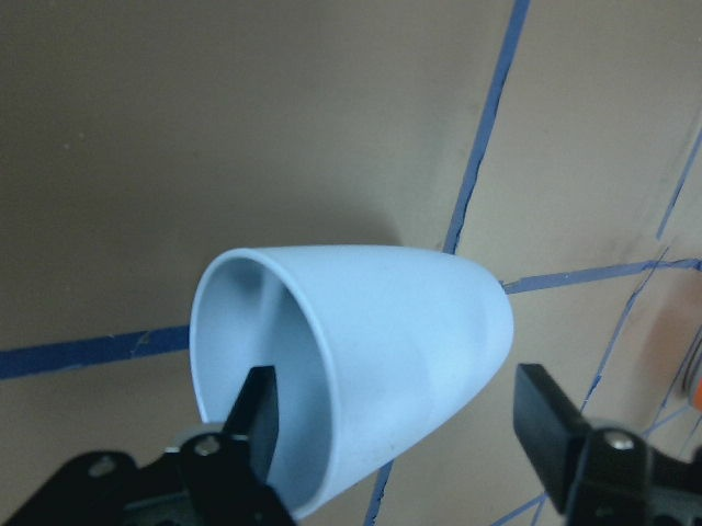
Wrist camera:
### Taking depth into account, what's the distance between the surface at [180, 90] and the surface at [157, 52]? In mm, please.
12 millimeters

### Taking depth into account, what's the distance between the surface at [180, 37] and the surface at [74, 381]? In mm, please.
110 millimeters

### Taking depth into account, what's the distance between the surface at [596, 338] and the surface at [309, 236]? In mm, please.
303 millimeters

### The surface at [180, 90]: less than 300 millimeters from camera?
yes

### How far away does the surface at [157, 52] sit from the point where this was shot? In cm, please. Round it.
14 centimeters

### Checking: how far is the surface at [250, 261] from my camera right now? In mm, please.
161 millimeters

